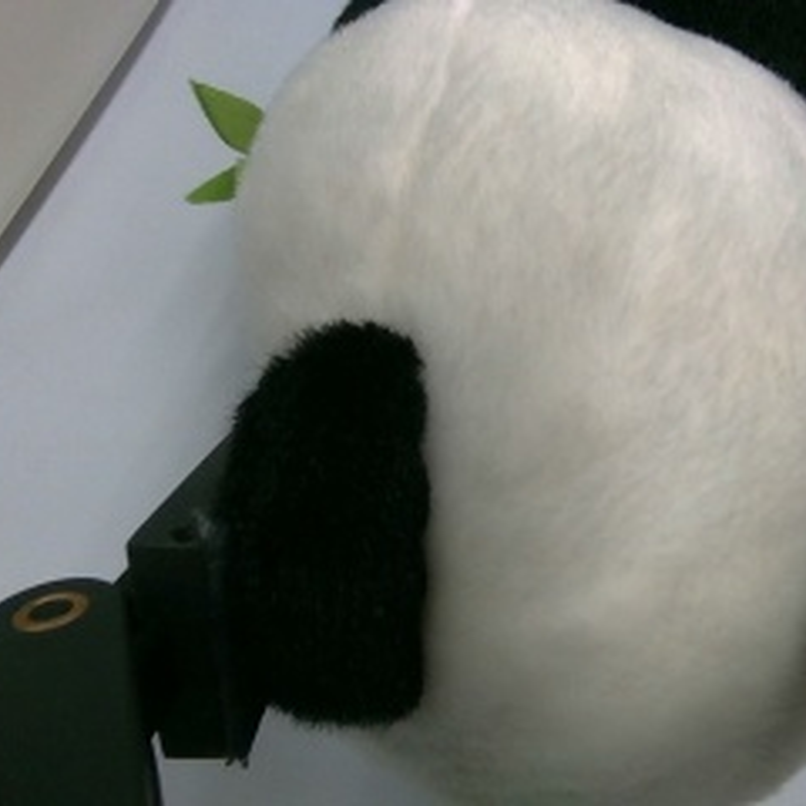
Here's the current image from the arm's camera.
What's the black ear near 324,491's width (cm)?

Looks like 2.0 cm.

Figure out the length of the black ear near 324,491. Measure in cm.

It measures roughly 3.8 cm.

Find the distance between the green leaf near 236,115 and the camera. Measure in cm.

It's about 25.7 cm away.

